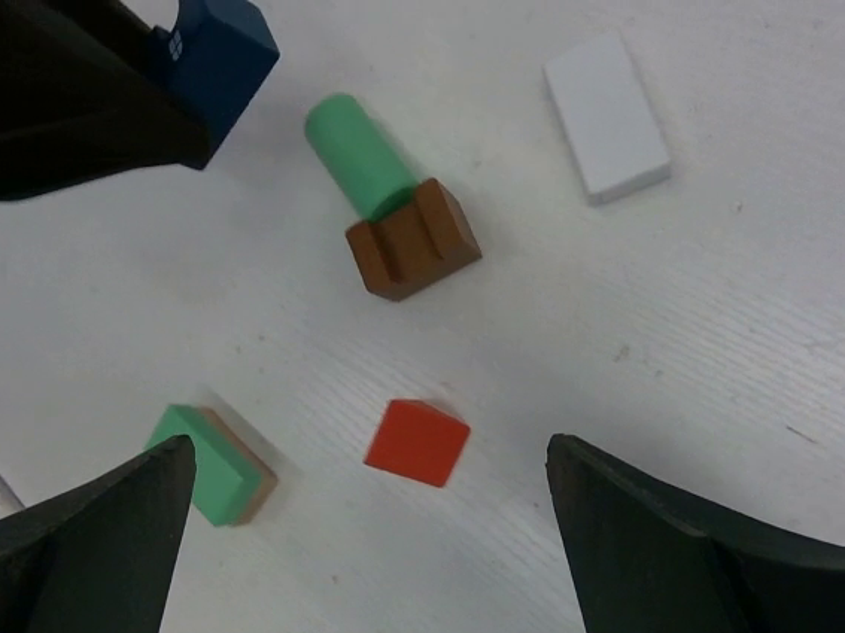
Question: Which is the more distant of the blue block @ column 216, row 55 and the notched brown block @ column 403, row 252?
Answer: The notched brown block

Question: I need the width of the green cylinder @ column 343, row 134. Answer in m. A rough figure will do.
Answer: 0.03 m

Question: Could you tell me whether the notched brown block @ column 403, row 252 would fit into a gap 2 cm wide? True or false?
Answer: False

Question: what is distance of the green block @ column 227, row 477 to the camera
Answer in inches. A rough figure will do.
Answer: 11 in

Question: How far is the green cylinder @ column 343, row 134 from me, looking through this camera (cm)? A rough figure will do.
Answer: 26 cm

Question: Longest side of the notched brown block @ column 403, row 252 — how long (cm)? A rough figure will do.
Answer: 5 cm

